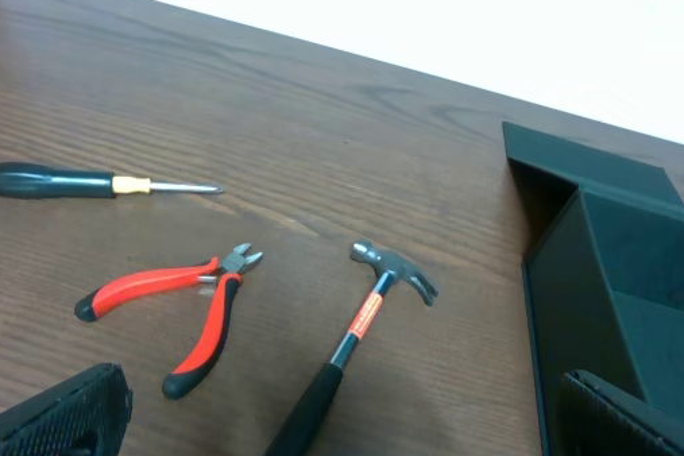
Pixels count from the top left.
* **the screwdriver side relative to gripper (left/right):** left
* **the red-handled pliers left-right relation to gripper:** left
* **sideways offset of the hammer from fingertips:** 1.3 inches to the right
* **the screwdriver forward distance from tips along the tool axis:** 7.7 inches
